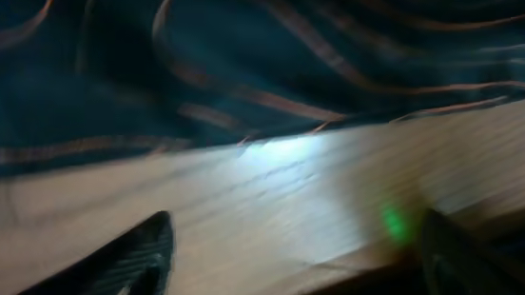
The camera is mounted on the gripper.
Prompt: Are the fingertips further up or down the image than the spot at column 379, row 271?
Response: up

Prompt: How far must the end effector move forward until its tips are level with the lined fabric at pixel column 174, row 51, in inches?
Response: 1.4 inches

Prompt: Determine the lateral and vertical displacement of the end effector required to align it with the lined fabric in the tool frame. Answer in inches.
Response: 1.7 inches to the left, then 1.9 inches up

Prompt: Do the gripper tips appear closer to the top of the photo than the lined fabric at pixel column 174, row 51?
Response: no

